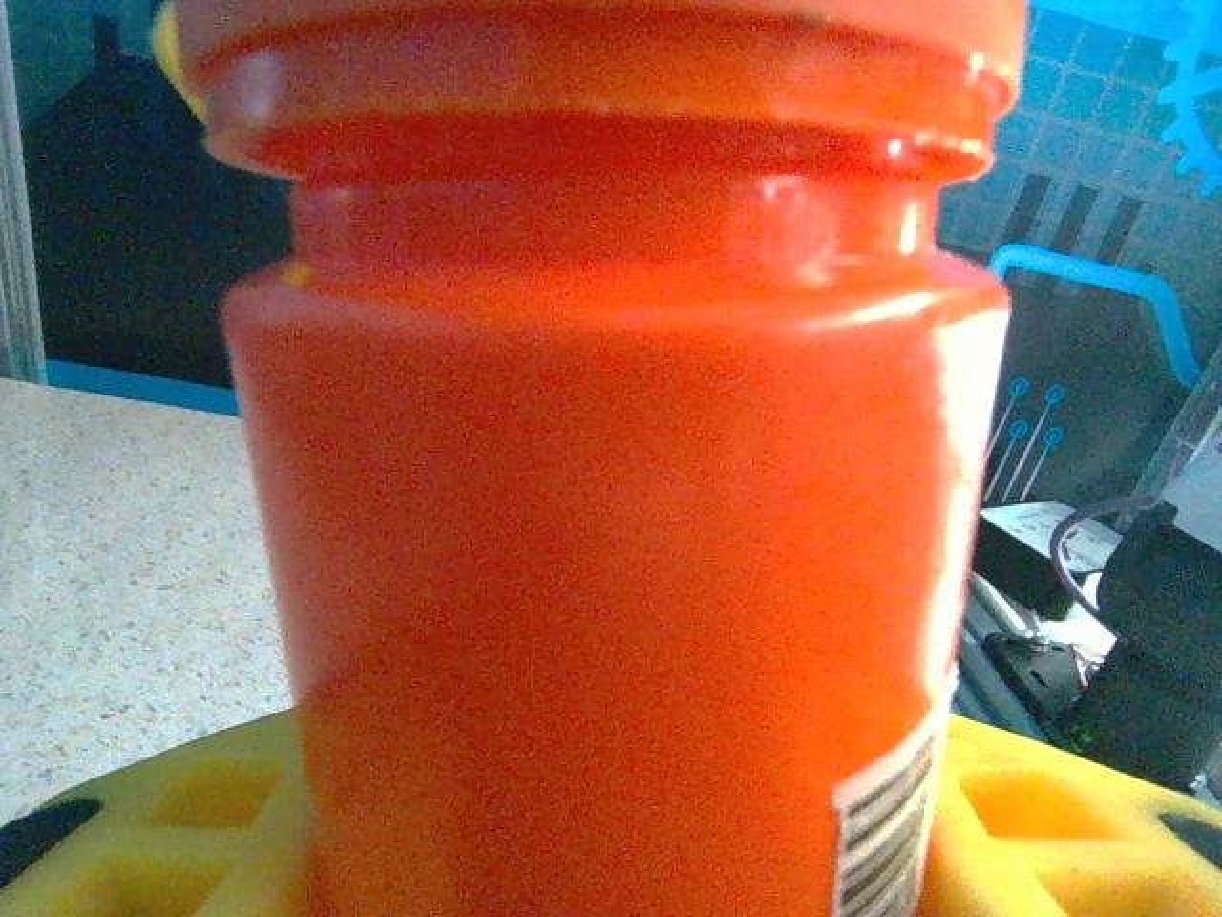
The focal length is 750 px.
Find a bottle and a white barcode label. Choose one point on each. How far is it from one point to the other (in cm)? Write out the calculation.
Bottle: pixel (617, 358), depth ≈ 4.3 cm
White barcode label: pixel (884, 803), depth ≈ 5.6 cm
Gap across the image ≈ 3.8 cm
Depth gap = 5.6 − 4.3 = 1.3 cm
Total distance = √(gap across the image² + depth gap²) = √(3.8² + 1.3²) = 4.0 cm
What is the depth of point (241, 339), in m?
0.052
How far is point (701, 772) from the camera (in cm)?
5.0
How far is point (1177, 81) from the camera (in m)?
0.563
